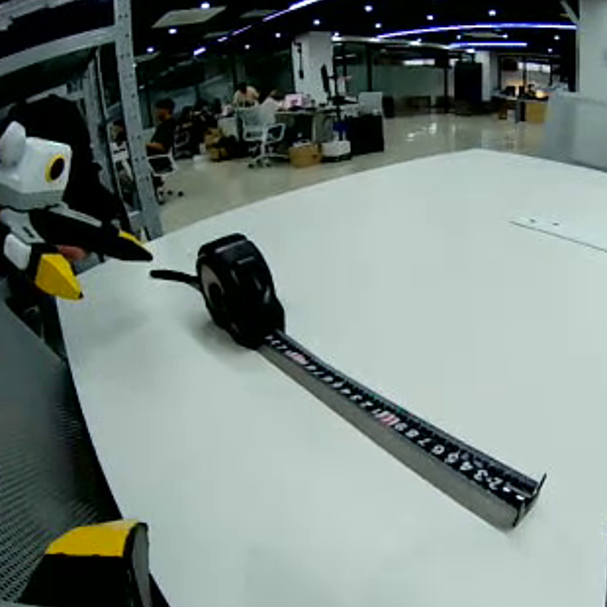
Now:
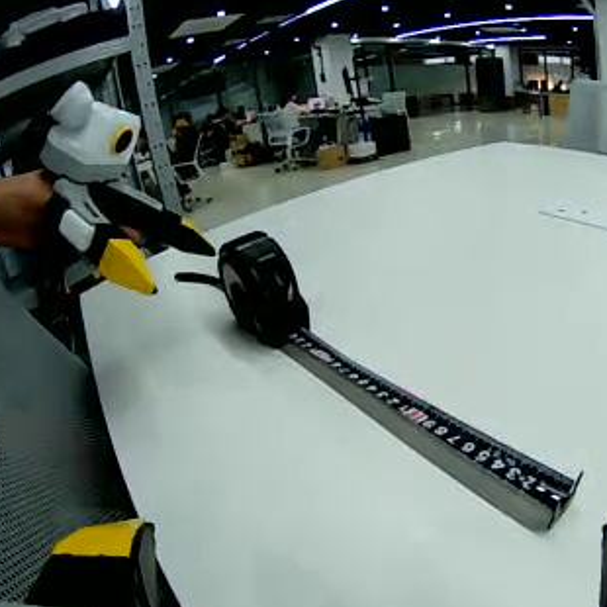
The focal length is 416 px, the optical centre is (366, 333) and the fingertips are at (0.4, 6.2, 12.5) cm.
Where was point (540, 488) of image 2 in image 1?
[506, 489]
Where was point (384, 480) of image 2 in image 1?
[358, 480]
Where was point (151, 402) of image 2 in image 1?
[131, 400]
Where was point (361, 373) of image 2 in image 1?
[335, 375]
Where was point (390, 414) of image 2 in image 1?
[363, 416]
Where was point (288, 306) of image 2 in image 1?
[265, 308]
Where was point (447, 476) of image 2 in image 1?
[417, 477]
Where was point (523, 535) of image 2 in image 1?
[491, 534]
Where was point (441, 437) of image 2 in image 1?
[412, 440]
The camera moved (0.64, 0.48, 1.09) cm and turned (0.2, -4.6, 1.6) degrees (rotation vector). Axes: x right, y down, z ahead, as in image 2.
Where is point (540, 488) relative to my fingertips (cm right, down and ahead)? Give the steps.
Match in image 1: (506, 489)
Lens distortion: too large to triangulate
Depth ≈ 18.0 cm
Right of the camera ≈ 8.5 cm
Down from the camera ≈ 7.5 cm
Offset = (right, down, depth) − fingertips = (8.5, 7.5, 18.0) − (0.4, 6.2, 12.5) = (8.1, 1.3, 5.5) cm
If I closed now, would that point be between the fingertips? no
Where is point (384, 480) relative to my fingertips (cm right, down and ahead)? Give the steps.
Match in image 1: (358, 480)
Lens distortion: too large to triangulate
Depth ≈ 21.7 cm
Right of the camera ≈ 1.0 cm
Down from the camera ≈ 8.0 cm
Offset = (right, down, depth) − fingertips = (1.0, 8.0, 21.7) − (0.4, 6.2, 12.5) = (0.6, 1.8, 9.2) cm
If I closed now, would that point be between the fingertips? no
